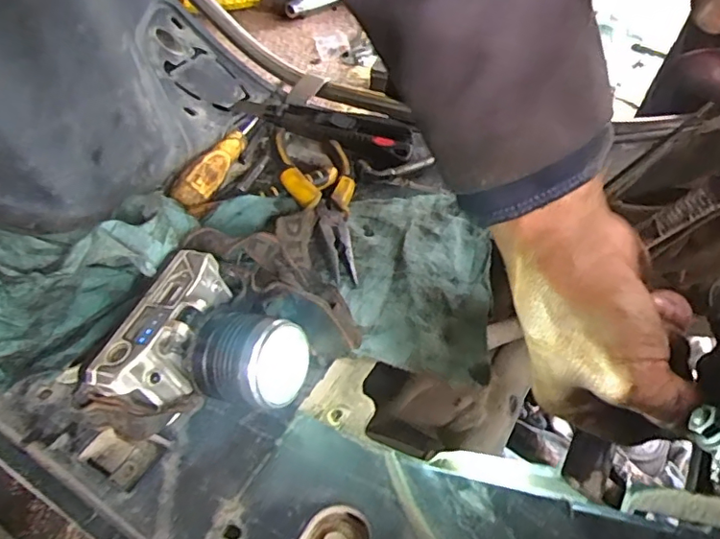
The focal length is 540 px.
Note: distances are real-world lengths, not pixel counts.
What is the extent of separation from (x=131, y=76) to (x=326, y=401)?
0.985ft

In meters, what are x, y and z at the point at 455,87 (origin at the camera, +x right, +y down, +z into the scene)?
(0.038, -0.073, 0.216)

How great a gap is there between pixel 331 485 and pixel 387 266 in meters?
0.149

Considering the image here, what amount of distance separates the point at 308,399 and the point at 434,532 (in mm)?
96

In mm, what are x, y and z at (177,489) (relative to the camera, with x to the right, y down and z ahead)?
(-85, 102, 251)

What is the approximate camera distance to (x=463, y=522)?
0.673 ft

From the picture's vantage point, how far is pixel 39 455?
274 mm

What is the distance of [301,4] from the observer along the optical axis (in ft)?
4.934

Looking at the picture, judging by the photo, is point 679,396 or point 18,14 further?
point 18,14

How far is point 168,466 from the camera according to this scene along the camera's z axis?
26.1 cm

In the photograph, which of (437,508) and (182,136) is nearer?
(437,508)

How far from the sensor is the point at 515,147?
8.69 inches

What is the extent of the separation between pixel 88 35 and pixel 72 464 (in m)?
0.291

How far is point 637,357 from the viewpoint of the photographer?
0.709ft

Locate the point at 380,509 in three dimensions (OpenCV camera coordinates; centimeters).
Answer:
(0.9, 10.0, 22.4)

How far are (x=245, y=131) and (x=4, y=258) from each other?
0.781 ft

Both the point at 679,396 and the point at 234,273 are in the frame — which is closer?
the point at 679,396

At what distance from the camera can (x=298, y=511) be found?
0.761 ft

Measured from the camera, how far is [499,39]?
0.677ft

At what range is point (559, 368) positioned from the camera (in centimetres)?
23.8

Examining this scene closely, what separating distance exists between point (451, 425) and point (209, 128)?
0.328 metres

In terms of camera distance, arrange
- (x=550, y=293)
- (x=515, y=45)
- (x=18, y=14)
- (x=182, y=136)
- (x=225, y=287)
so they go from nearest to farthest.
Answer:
(x=515, y=45)
(x=550, y=293)
(x=225, y=287)
(x=18, y=14)
(x=182, y=136)

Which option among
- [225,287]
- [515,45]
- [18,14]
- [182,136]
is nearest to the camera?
[515,45]
